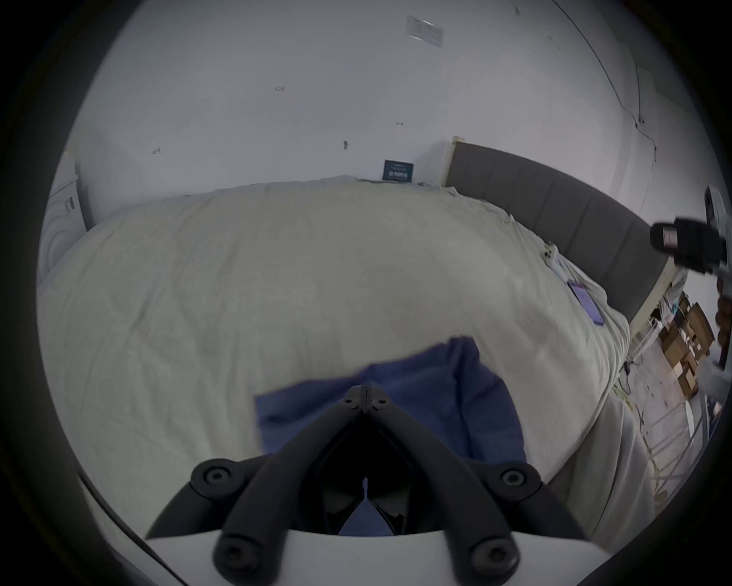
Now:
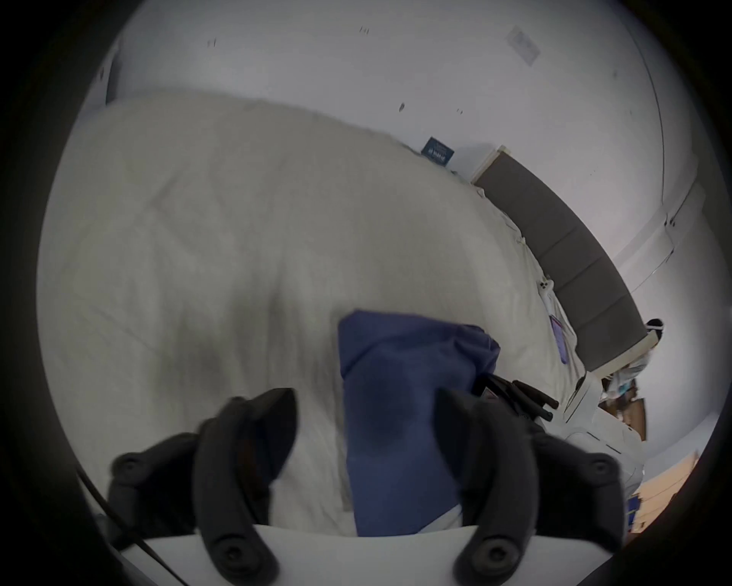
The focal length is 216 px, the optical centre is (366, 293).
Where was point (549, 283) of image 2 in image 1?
[553, 249]
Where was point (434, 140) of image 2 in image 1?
[389, 161]
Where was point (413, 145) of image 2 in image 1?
[372, 176]
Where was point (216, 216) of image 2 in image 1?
[182, 325]
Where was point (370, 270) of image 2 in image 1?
[321, 330]
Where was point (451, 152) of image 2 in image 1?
[410, 166]
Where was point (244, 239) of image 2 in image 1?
[203, 340]
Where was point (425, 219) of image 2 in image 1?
[385, 249]
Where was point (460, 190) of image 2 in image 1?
[428, 200]
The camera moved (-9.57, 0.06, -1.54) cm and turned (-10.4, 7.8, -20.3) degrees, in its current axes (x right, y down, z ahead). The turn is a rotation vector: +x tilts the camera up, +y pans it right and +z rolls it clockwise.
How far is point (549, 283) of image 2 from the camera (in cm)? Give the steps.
Same point in image 1: (553, 249)
Lens distortion: too large to triangulate
Depth ≈ 56.0 cm
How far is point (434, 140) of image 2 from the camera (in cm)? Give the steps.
Same point in image 1: (389, 161)
Lens distortion: too large to triangulate
Depth ≈ 92.0 cm
